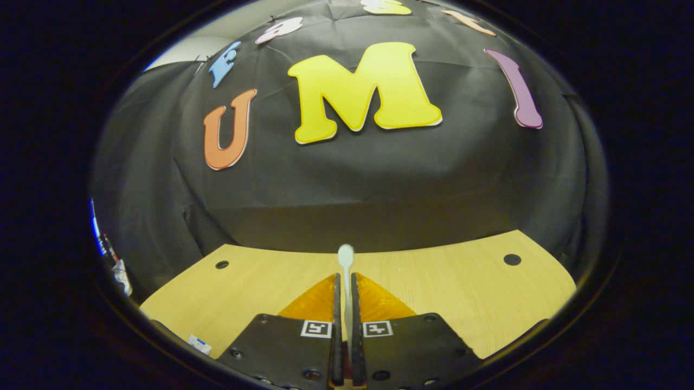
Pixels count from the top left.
> Judging from the image, how far is pixel <483, 249> from pixel <488, 145> in mm? Digits only.
297
> Depth to pixel <353, 134>, please. I need it in mm. Digits only.
371
> Pixel <384, 137> is how far from pixel <384, 269> in mm? Digits only.
339
> Range to pixel <384, 137> in mm? Digits only.
355
> Which object, pixel <488, 145> or pixel <483, 249>, has more distance to the camera?
pixel <483, 249>
> How far away does pixel <336, 265> sit from the point where this was shot in mm? Digits only.
408
